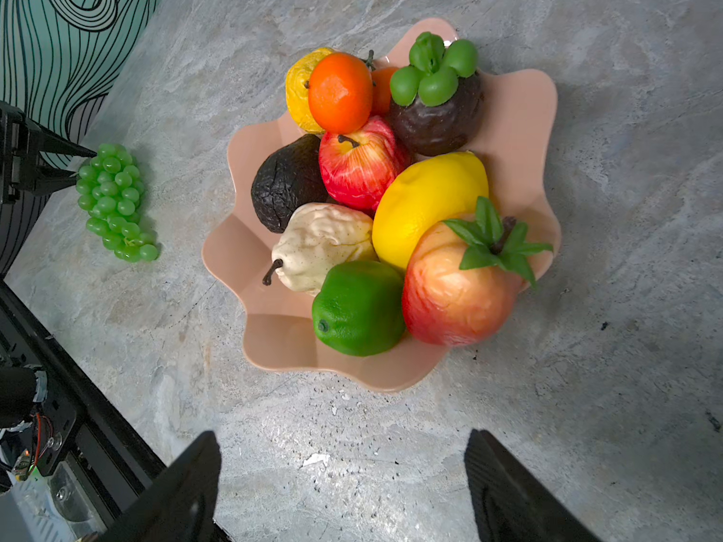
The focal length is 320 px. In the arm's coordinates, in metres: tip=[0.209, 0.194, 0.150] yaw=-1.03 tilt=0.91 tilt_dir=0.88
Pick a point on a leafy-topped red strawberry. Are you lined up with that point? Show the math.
Leafy-topped red strawberry: at (455, 284)
Going straight down, the gripper lands at: (423, 419)
Offset right in the image ≈ 0.037 m
Offset up in the image ≈ 0.051 m
Image right, in the arm's axes = (cos(yaw), sin(yaw)) = (cos(-1.03), sin(-1.03)) = (0.515, -0.857)
Image up, in the arm's axes = (-sin(yaw), cos(yaw)) = (0.857, 0.515)
Move = offset right * image right + offset up * image up = 0.037 * (0.515, -0.857) + 0.051 * (0.857, 0.515) = (0.063, -0.005) m
Target = tip + move = (0.209, 0.194) + (0.063, -0.005) = (0.272, 0.189) m
Distance to move = sqrt(0.063^2 + (-0.005)^2) = 0.063 m
Lined up (within 0.02 m)? 0.063 >= 0.02, so no
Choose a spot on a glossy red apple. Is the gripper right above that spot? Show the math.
Glossy red apple: at (358, 162)
Going straight down, the gripper lands at: (423, 419)
Offset right in the image ≈ -0.015 m
Offset up in the image ≈ 0.149 m
Image right, in the arm's axes = (cos(yaw), sin(yaw)) = (cos(-1.03), sin(-1.03)) = (0.515, -0.857)
Image up, in the arm's axes = (-sin(yaw), cos(yaw)) = (0.857, 0.515)
Move = offset right * image right + offset up * image up = -0.015 * (0.515, -0.857) + 0.149 * (0.857, 0.515) = (0.120, 0.090) m
Target = tip + move = (0.209, 0.194) + (0.120, 0.090) = (0.329, 0.284) m
Distance to move = sqrt(0.120^2 + 0.090^2) = 0.150 m
Lined up (within 0.02 m)? 0.150 >= 0.02, so no
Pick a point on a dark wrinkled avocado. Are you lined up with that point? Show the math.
Dark wrinkled avocado: at (286, 183)
Going straight down, the gripper lands at: (423, 419)
Offset right in the image ≈ -0.071 m
Offset up in the image ≈ 0.149 m
Image right, in the arm's axes = (cos(yaw), sin(yaw)) = (cos(-1.03), sin(-1.03)) = (0.515, -0.857)
Image up, in the arm's axes = (-sin(yaw), cos(yaw)) = (0.857, 0.515)
Move = offset right * image right + offset up * image up = -0.071 * (0.515, -0.857) + 0.149 * (0.857, 0.515) = (0.091, 0.138) m
Target = tip + move = (0.209, 0.194) + (0.091, 0.138) = (0.300, 0.332) m
Distance to move = sqrt(0.091^2 + 0.138^2) = 0.165 m
Lined up (within 0.02 m)? 0.165 >= 0.02, so no
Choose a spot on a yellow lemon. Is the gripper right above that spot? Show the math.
Yellow lemon: at (430, 205)
Going straight down, the gripper lands at: (423, 419)
Offset right in the image ≈ 0.027 m
Offset up in the image ≈ 0.106 m
Image right, in the arm's axes = (cos(yaw), sin(yaw)) = (cos(-1.03), sin(-1.03)) = (0.515, -0.857)
Image up, in the arm's axes = (-sin(yaw), cos(yaw)) = (0.857, 0.515)
Move = offset right * image right + offset up * image up = 0.027 * (0.515, -0.857) + 0.106 * (0.857, 0.515) = (0.105, 0.031) m
Target = tip + move = (0.209, 0.194) + (0.105, 0.031) = (0.314, 0.225) m
Distance to move = sqrt(0.105^2 + 0.031^2) = 0.109 m
Lined up (within 0.02 m)? 0.109 >= 0.02, so no
